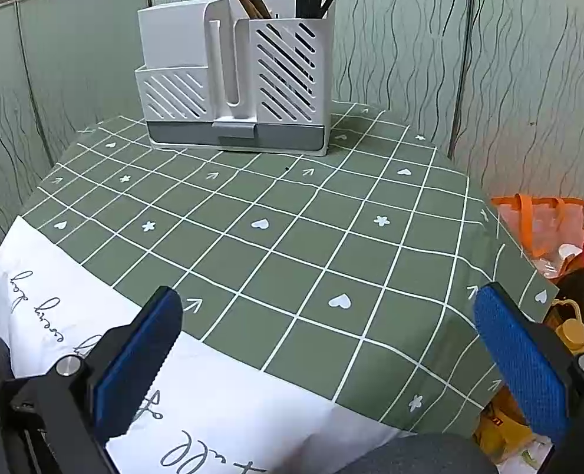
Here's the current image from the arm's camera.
Which of these two is further from the camera: point (119, 272), point (135, 96)?
[1] point (119, 272)
[2] point (135, 96)
Answer: [2] point (135, 96)
Point (183, 215) is how far from the camera?
[1] 163 millimetres
[2] 336 millimetres
Answer: [2] 336 millimetres
What is the distance between the camera and point (555, 205)?
[1] 370 millimetres
[2] 604 millimetres
Answer: [2] 604 millimetres
